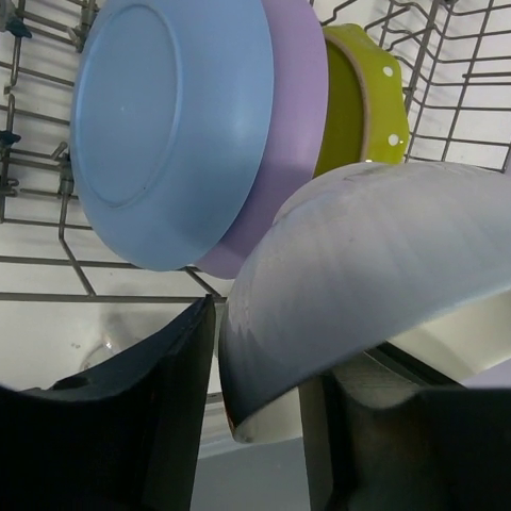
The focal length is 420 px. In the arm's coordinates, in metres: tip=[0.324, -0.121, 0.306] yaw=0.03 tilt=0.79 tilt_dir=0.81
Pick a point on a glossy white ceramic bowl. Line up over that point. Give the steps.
Glossy white ceramic bowl: at (449, 261)
Going straight down, the gripper lands at: (138, 227)
Gap right in the image ≈ 0.000 m
Gap up in the image ≈ 0.040 m, ignoring height (the point only appears below the landing spot because of the viewpoint)
Image right, in the arm's axes = (cos(yaw), sin(yaw)) = (cos(0.03), sin(0.03)) = (1.000, 0.030)
Image up, in the arm's axes = (-sin(yaw), cos(yaw)) = (-0.030, 1.000)
Move = gap right · image right + gap up · image up = 0.000 · (1.000, 0.030) + 0.040 · (-0.030, 1.000) = (-0.001, 0.040) m
Goal = tip + move = (0.324, -0.121) + (-0.001, 0.040) = (0.323, -0.081) m
Length of the move = √((-0.001)² + 0.040²) = 0.040 m
Lined up before moving (within 0.02 m)? 0.040 ≥ 0.02, so no
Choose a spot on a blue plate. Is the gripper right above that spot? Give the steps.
Blue plate: at (172, 98)
Going straight down, the gripper lands at: (138, 227)
Gap right in the image ≈ 0.019 m
Gap up in the image ≈ 0.070 m
Image right, in the arm's axes = (cos(yaw), sin(yaw)) = (cos(0.03), sin(0.03)) = (1.000, 0.030)
Image up, in the arm's axes = (-sin(yaw), cos(yaw)) = (-0.030, 1.000)
Move = gap right · image right + gap up · image up = 0.019 · (1.000, 0.030) + 0.070 · (-0.030, 1.000) = (0.017, 0.071) m
Goal = tip + move = (0.324, -0.121) + (0.017, 0.071) = (0.341, -0.050) m
Length of the move = √(0.017² + 0.071²) = 0.073 m
Lined up (within 0.02 m)? 0.073 ≥ 0.02, so no
